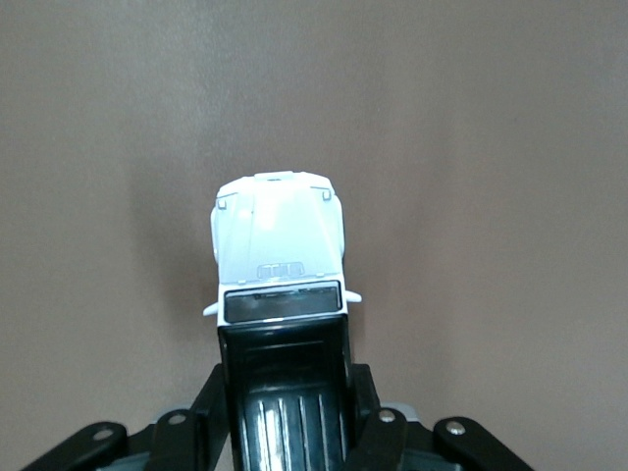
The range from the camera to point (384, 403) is 17.0 centimetres.
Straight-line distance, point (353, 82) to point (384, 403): 14.5 centimetres.
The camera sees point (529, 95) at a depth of 18.5 centimetres.
